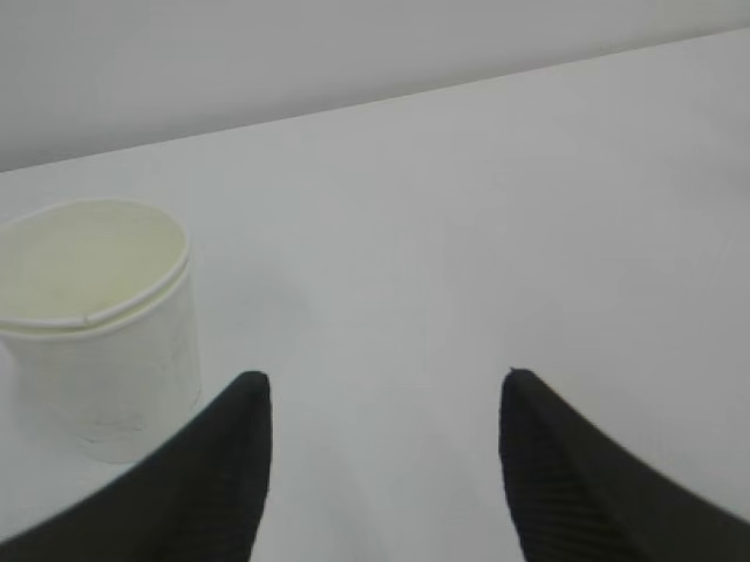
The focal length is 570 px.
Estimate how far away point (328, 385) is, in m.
0.26
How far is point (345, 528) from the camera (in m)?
0.21
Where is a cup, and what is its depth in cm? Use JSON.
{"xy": [99, 333], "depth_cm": 17.5}
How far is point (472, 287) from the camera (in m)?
0.31
